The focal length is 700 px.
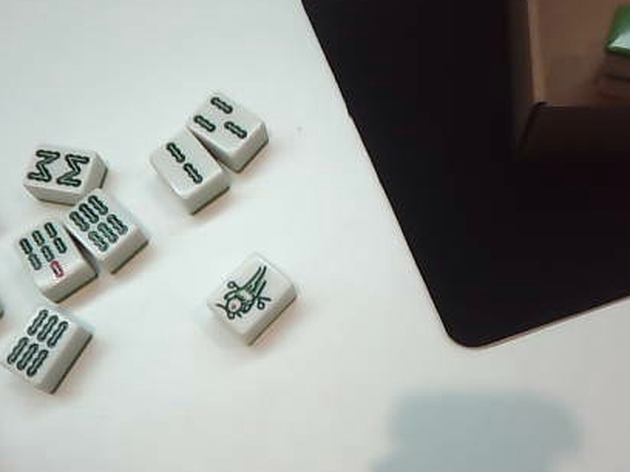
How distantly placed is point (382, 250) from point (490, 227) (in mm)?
64

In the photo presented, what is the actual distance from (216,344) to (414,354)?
0.115 metres

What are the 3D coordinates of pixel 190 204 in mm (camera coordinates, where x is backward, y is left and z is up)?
(-438, 78, 20)

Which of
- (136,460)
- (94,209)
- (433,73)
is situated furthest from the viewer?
(433,73)

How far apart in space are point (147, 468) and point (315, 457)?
0.314 ft

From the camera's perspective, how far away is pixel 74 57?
510mm

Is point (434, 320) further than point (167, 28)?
No

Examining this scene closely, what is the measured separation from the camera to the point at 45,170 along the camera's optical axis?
0.448 m

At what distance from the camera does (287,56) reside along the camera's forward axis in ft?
1.615

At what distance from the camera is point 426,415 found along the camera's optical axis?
1.265 ft

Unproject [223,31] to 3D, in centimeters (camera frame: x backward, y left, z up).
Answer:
(-50.6, 6.6, 14.6)

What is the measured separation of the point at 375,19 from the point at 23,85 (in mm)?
256

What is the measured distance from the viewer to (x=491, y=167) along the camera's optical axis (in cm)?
44.2

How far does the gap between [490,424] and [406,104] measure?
208mm

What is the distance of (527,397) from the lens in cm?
38.6

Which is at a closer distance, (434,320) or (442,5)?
(434,320)

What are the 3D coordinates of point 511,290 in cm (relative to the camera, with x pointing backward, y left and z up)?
(-40.9, -11.1, -3.2)

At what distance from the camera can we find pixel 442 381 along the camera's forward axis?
0.393m

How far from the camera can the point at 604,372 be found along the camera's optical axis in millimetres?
388

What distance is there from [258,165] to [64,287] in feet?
0.480

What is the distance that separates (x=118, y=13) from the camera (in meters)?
0.523

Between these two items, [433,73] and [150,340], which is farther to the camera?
[433,73]

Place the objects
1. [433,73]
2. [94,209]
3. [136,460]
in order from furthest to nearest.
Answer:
[433,73], [94,209], [136,460]
